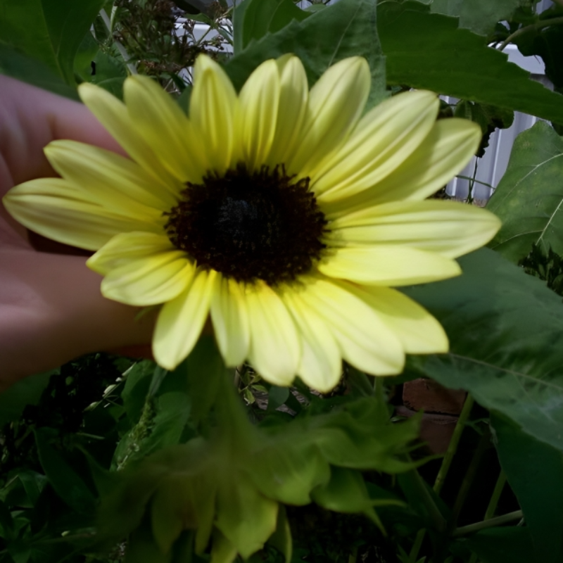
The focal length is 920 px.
> Can you tell me which is farther away, the yellow petal located at (418, 226) or the flower disc florets?
The flower disc florets.
> Can you tell me which is farther away, the point at (511, 390) or the green plant stem located at (453, 444)?
The green plant stem located at (453, 444).
> Can you tell me which is farther away, the point at (145, 280) or the point at (133, 31)?
The point at (133, 31).
> quick q: the point at (426, 51) under 700 millimeters from the cam? Reply YES or NO.
YES.
> How much distance lies between the yellow petal located at (418, 226) and the green plant stem located at (453, 444), point to point?
217 millimeters.
